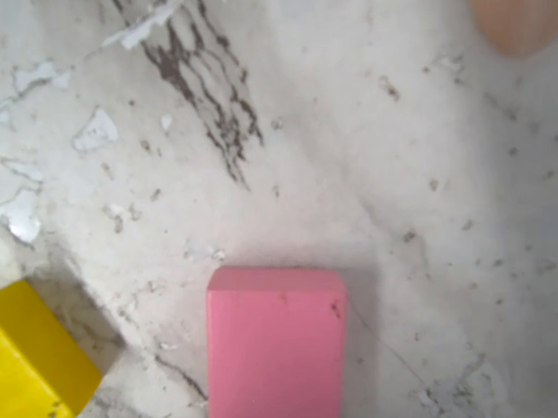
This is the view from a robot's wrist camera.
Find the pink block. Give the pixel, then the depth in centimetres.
[277, 378], 7.6 cm
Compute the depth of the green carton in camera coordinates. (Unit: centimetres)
Not in the image.
